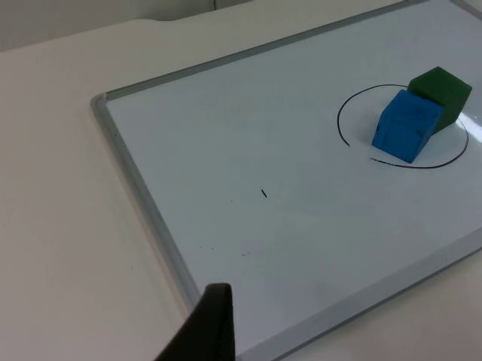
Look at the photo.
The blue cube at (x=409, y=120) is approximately 54 millimetres in width.
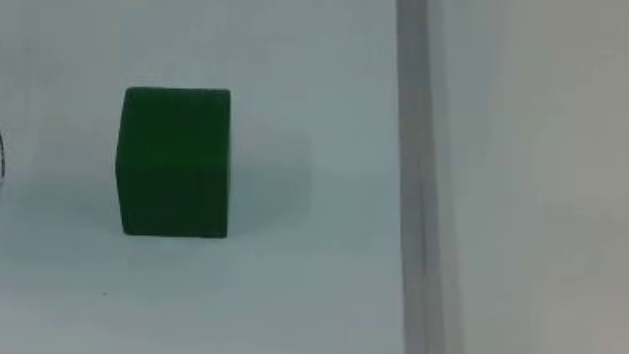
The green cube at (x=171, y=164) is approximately 48 millimetres in width.
